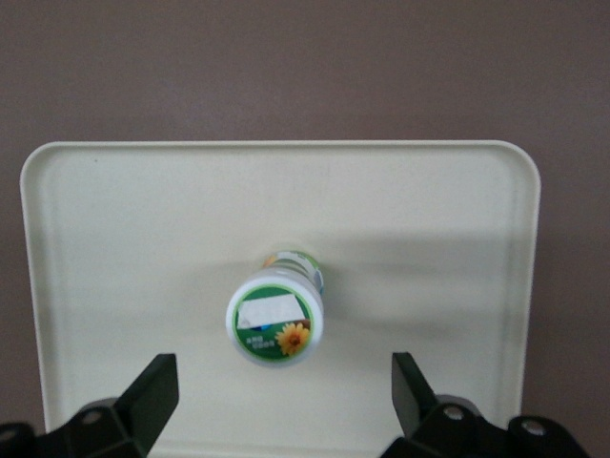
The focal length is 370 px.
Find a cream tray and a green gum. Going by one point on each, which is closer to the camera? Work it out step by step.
Cream tray: pixel (419, 220), depth ≈ 27.7 cm
Green gum: pixel (275, 322), depth ≈ 20.4 cm
Comparison: 20.4 < 27.7
Closer: green gum
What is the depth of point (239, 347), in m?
0.205
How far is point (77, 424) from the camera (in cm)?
9.3
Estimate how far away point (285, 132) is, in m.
0.277
